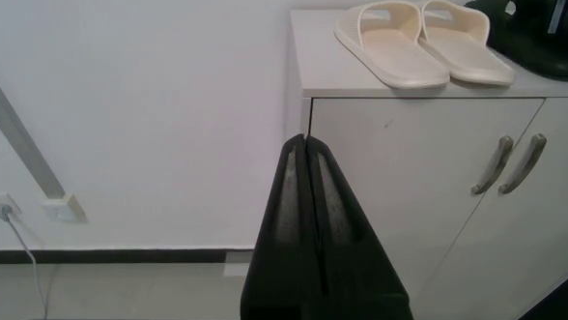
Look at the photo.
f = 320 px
### what is distance of the spot at (558, 69) to the camera
Use a full sentence.
The spot at (558, 69) lies at roughly 29.2 centimetres from the camera.

### Along the viewing direction, how far away is the spot at (515, 58)? Use a full sentence.
The distance from the camera to the spot at (515, 58) is 32.4 centimetres.

### Does the spot at (160, 87) or the spot at (128, 18) sit farther from the camera? Use a full sentence.
Of the spot at (160, 87) and the spot at (128, 18), the one farther from the camera is the spot at (160, 87).

### the spot at (53, 32) vs the spot at (26, 131), which is further away
Use a full sentence.
In terms of distance to the camera, between the spot at (53, 32) and the spot at (26, 131) the larger belongs to the spot at (26, 131).

### What depth does the camera see the spot at (483, 234) at? Use a full sentence.
The estimated depth of the spot at (483, 234) from the camera is 43.0 centimetres.

### Let me check the distance from the spot at (160, 87) to the spot at (558, 69). Use a full sentence.
The distance of the spot at (160, 87) from the spot at (558, 69) is about 51.8 centimetres.

